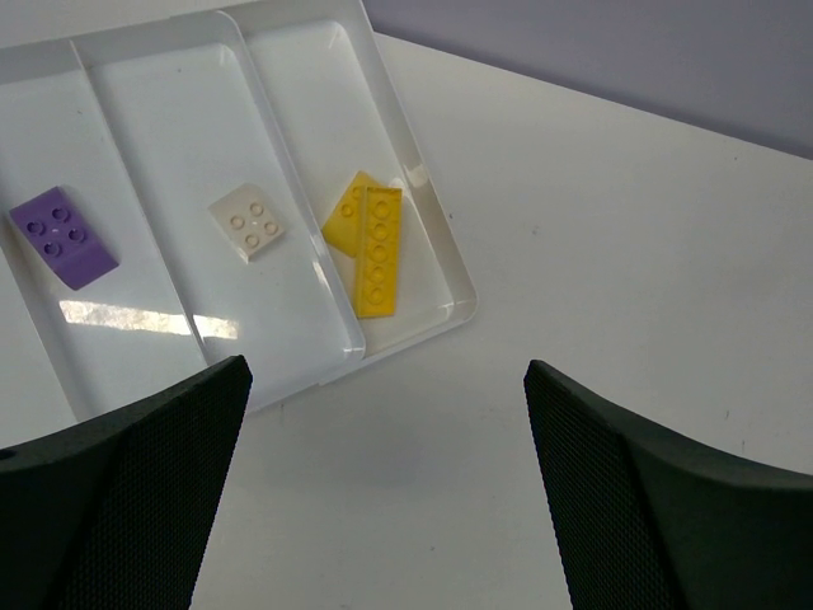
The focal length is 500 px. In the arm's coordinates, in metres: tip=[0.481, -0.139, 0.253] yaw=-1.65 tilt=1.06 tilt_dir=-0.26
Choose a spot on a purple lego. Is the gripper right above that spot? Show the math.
Purple lego: at (48, 221)
Going straight down, the gripper lands at: (300, 374)
Gap right in the picture ≈ -0.164 m
Gap up in the picture ≈ 0.091 m
Picture right, in the arm's axes = (cos(yaw), sin(yaw)) = (cos(-1.65), sin(-1.65)) = (-0.079, -0.997)
Picture up, in the arm's axes = (-sin(yaw), cos(yaw)) = (0.997, -0.079)
Move = gap right · picture right + gap up · picture up = -0.164 · (-0.079, -0.997) + 0.091 · (0.997, -0.079) = (0.104, 0.156) m
Goal = tip + move = (0.481, -0.139) + (0.104, 0.156) = (0.585, 0.017) m
Distance to move = √(0.104² + 0.156²) = 0.187 m
Lined up (within 0.02 m)? 0.187 ≥ 0.02, so no
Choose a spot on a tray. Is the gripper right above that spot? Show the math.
Tray: at (147, 120)
Going straight down, the gripper lands at: (300, 374)
Gap right in the picture ≈ -0.115 m
Gap up in the picture ≈ 0.174 m
Picture right, in the arm's axes = (cos(yaw), sin(yaw)) = (cos(-1.65), sin(-1.65)) = (-0.079, -0.997)
Picture up, in the arm's axes = (-sin(yaw), cos(yaw)) = (0.997, -0.079)
Move = gap right · picture right + gap up · picture up = -0.115 · (-0.079, -0.997) + 0.174 · (0.997, -0.079) = (0.183, 0.101) m
Goal = tip + move = (0.481, -0.139) + (0.183, 0.101) = (0.664, -0.038) m
Distance to move = √(0.183² + 0.101²) = 0.209 m
Lined up (within 0.02 m)? 0.209 ≥ 0.02, so no
